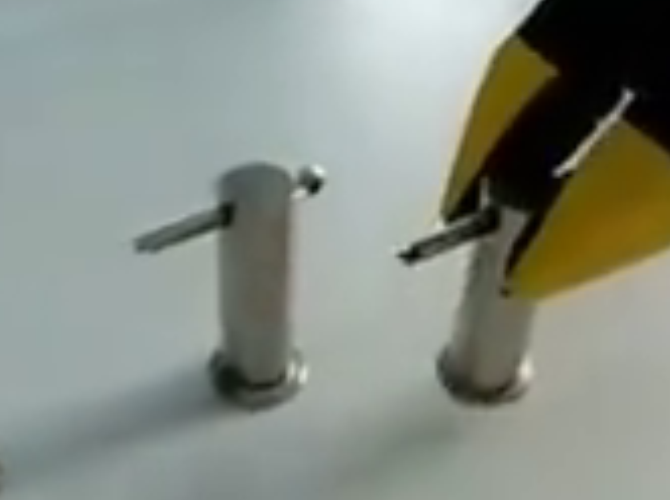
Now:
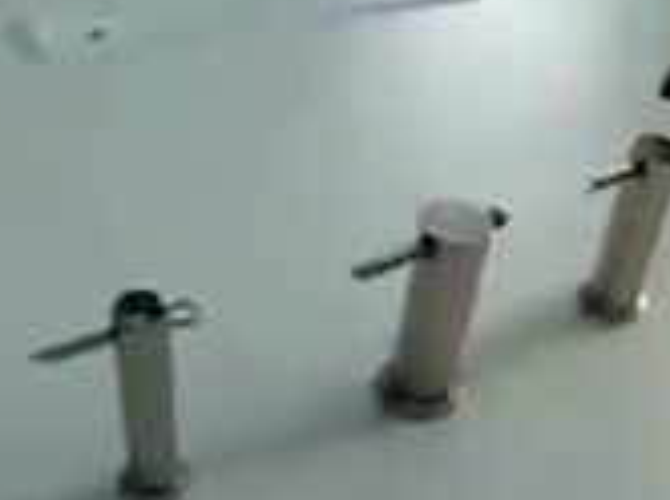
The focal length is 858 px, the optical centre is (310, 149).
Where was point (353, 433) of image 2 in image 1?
[188, 421]
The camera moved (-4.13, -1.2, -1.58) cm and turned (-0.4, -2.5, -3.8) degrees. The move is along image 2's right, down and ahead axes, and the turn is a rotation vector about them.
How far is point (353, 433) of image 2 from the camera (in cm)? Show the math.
Same point in image 1: (188, 421)
Lens distortion: too large to triangulate
Depth by eye ≈ 23.7 cm
